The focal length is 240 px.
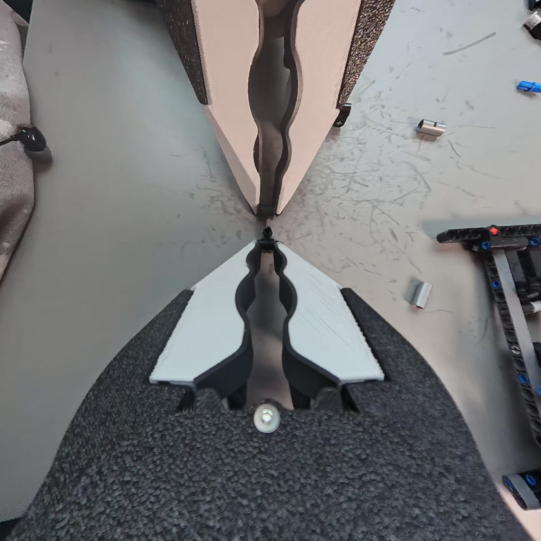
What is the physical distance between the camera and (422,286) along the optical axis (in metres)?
0.151

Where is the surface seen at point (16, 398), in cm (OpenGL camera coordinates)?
(-15.3, -7.7, -14.2)

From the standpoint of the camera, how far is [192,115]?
15.9 centimetres

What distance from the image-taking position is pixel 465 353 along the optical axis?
155mm

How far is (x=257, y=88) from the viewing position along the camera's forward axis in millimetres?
162

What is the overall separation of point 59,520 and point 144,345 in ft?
0.125

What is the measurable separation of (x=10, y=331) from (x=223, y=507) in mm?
184

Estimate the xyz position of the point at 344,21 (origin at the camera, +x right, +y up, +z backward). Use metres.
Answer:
(0.029, 0.099, -0.092)

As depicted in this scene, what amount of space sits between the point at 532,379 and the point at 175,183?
24.5 centimetres

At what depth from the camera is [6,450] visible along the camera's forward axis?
5.49 inches

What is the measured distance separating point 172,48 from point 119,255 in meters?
0.150

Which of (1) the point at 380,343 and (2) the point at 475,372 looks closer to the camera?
(1) the point at 380,343

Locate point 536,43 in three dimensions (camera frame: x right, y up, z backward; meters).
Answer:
(0.198, 0.169, -0.173)

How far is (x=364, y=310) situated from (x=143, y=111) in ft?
0.615

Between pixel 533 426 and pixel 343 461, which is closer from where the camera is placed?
pixel 343 461

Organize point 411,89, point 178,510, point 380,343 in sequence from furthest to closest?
point 411,89, point 380,343, point 178,510

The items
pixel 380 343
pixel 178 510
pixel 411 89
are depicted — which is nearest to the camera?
pixel 178 510

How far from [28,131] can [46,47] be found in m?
0.074

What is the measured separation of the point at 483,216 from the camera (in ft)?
0.532

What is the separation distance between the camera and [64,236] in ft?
0.493

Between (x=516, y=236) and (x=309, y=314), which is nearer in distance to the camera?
(x=309, y=314)

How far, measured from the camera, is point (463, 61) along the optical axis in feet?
0.557

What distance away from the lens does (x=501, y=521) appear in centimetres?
4.3
